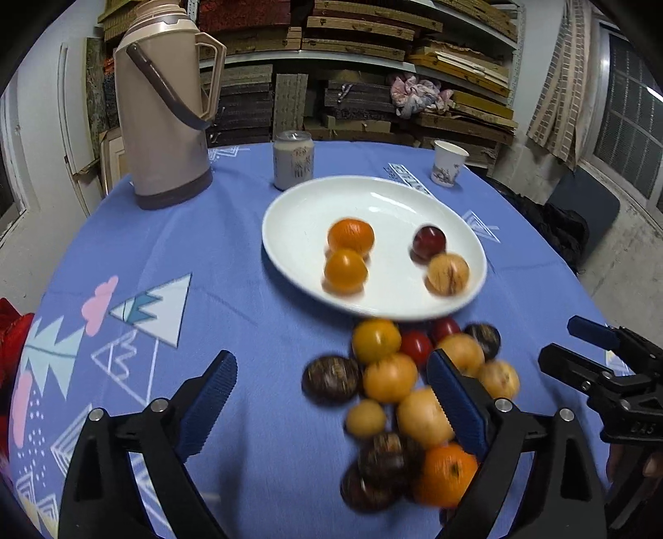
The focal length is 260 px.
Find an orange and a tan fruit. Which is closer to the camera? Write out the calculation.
Orange: pixel (355, 234), depth ≈ 24.2 cm
Tan fruit: pixel (463, 350), depth ≈ 16.9 cm
Depths: 16.9 < 24.2
Answer: tan fruit
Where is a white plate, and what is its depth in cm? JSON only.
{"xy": [298, 219], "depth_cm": 30.7}
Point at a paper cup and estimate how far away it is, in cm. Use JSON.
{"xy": [450, 156], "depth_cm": 41.3}
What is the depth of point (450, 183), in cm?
46.0
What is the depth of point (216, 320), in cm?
21.4
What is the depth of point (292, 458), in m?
0.143
